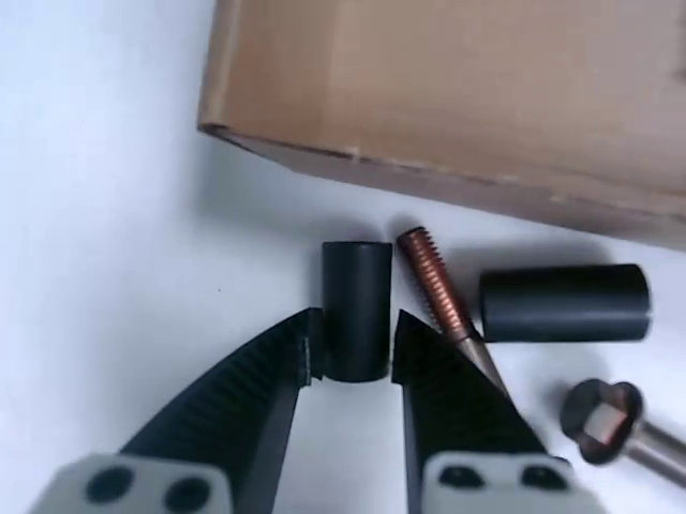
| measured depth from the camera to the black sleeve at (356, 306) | 5.2 inches |
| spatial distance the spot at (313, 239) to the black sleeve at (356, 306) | 1.0 inches |
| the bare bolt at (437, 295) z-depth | 5.2 inches |
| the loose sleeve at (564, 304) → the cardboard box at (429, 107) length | 2.6 inches |
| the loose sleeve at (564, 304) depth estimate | 4.6 inches |
